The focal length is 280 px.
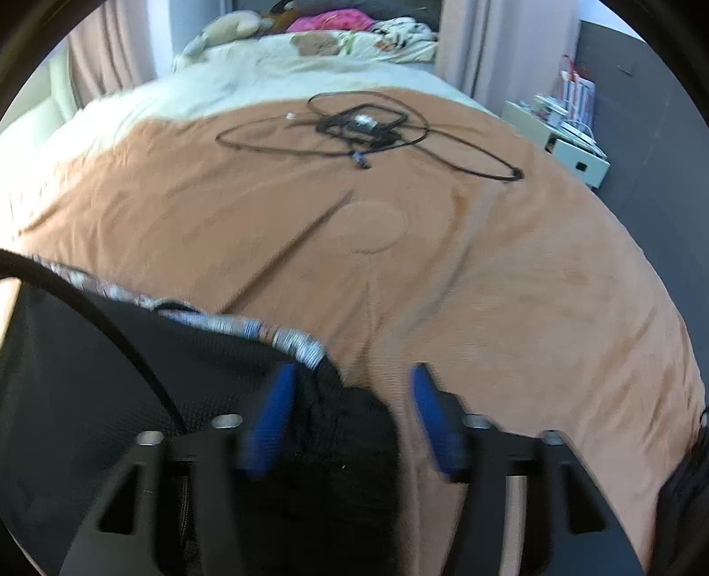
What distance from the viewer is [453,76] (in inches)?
33.16

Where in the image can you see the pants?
[130, 377]

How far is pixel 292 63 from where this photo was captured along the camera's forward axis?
0.859 meters

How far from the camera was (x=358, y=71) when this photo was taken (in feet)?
2.973

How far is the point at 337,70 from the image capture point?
89.9 cm

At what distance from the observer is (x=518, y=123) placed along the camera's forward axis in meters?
0.893

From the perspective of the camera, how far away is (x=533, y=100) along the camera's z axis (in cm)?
85.3

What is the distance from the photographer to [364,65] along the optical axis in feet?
2.933

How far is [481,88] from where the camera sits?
0.865m
